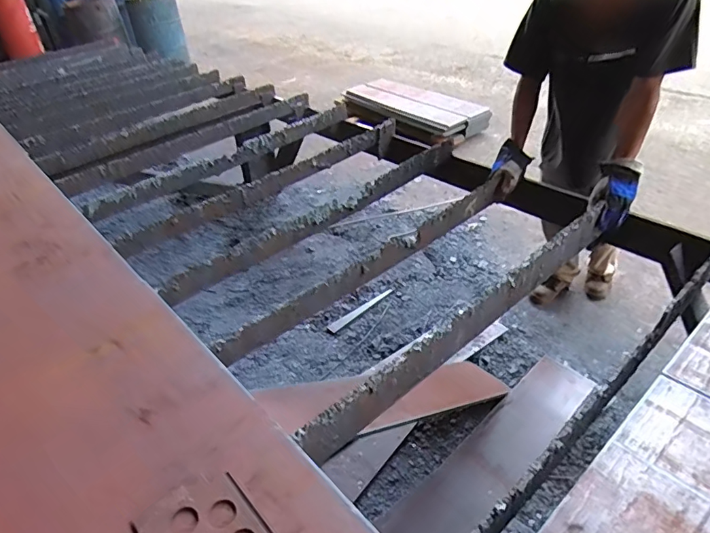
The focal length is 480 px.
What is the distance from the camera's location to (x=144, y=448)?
2.766 ft

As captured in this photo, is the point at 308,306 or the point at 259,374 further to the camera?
the point at 259,374

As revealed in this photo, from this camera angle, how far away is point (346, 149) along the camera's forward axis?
192.6 cm

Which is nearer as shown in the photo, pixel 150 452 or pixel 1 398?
pixel 150 452

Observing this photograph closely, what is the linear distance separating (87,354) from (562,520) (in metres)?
0.954

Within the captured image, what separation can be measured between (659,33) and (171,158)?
6.051ft

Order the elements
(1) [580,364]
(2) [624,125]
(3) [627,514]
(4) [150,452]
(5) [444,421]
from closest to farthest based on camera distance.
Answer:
(3) [627,514] → (4) [150,452] → (2) [624,125] → (5) [444,421] → (1) [580,364]

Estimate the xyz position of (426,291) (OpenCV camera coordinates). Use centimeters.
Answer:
(33.4, 12.1, 227.8)

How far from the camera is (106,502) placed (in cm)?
78.1

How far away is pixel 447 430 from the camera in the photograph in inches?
65.45

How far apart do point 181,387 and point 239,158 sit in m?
1.184

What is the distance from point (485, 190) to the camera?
1574 millimetres

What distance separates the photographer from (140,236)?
1.488 metres

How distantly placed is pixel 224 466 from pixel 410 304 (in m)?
1.519

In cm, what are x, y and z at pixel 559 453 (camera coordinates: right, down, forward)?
(35.4, 32.5, 84.8)

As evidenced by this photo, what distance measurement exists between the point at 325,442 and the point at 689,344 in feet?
2.439

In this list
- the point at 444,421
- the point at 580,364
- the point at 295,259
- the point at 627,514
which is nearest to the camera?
the point at 627,514

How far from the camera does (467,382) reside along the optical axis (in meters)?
1.778

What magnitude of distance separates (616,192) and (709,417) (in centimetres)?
80.5

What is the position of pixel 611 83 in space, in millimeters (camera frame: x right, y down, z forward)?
(760, -543, 1461)

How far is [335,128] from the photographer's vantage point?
2315mm

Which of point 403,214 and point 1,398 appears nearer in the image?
point 1,398

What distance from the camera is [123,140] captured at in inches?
86.44
